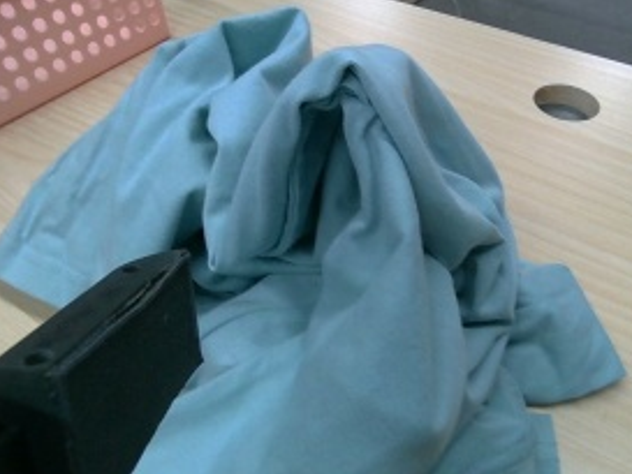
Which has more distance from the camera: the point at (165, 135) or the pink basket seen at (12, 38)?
pink basket seen at (12, 38)
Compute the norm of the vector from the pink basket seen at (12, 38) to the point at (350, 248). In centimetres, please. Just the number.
32.5
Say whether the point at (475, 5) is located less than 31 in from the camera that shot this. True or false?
False
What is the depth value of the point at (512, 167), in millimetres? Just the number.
321
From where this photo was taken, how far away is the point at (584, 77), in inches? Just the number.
15.3
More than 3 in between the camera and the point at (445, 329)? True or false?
True
